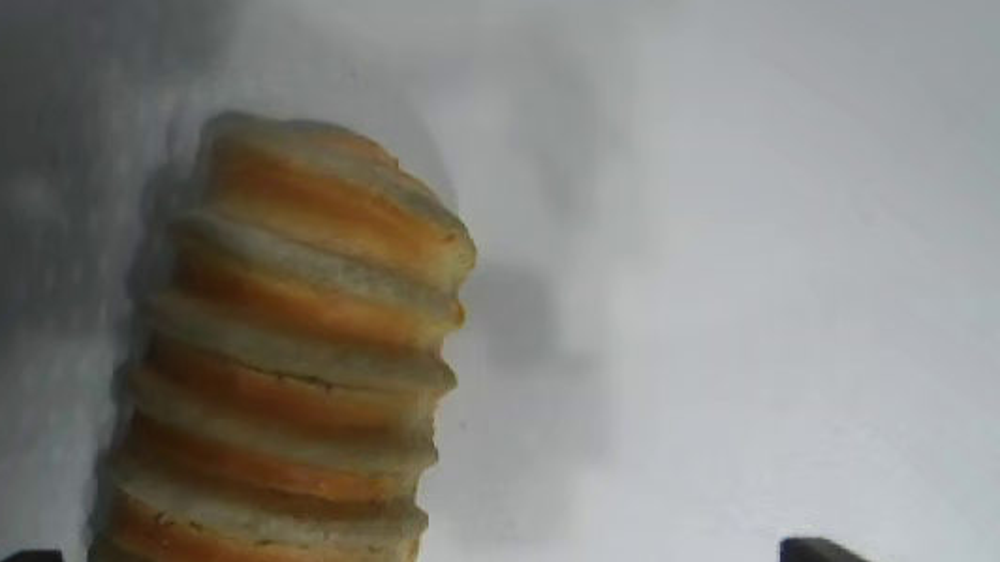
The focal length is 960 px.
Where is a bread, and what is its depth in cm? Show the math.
Location: (254, 553)
Endpoints: (113, 458), (426, 525)
Size in the image = √((426 − 113)² + (525 − 458)²) = 320 px
Physical size ≈ 6.9 cm
Distance = focal length × physical size / size in the image = 960 × 6.9 / 320 = 20.7 cm
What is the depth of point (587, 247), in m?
0.224
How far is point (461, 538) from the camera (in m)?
0.227
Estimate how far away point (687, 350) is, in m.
0.223
